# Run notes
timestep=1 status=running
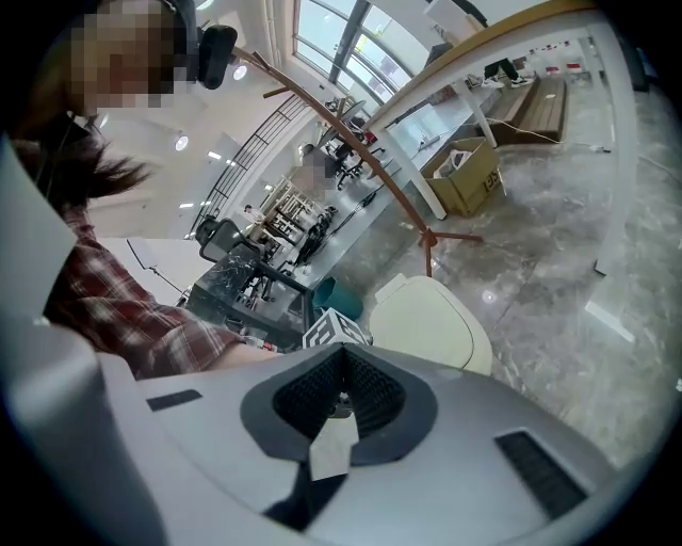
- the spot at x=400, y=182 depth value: 1.069 m
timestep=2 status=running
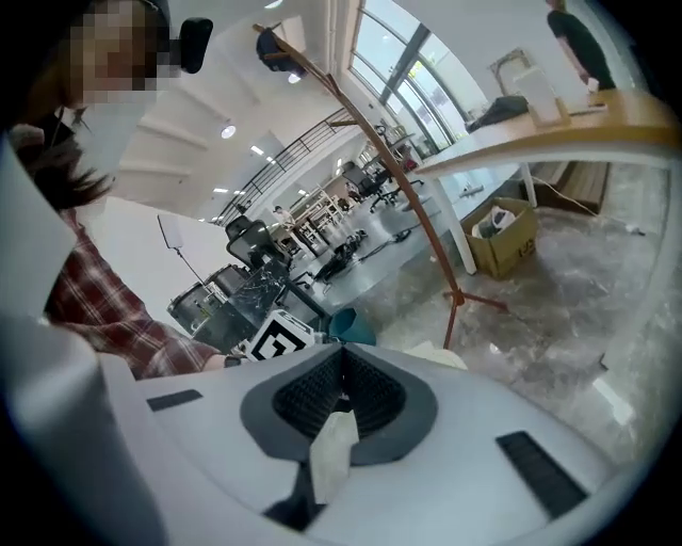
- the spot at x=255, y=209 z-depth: 6.084 m
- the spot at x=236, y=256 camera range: 1.666 m
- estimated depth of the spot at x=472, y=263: 0.898 m
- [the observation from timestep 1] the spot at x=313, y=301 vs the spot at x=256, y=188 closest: The spot at x=313, y=301
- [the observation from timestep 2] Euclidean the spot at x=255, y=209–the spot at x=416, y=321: 7.184 m
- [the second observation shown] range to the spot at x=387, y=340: 1.055 m
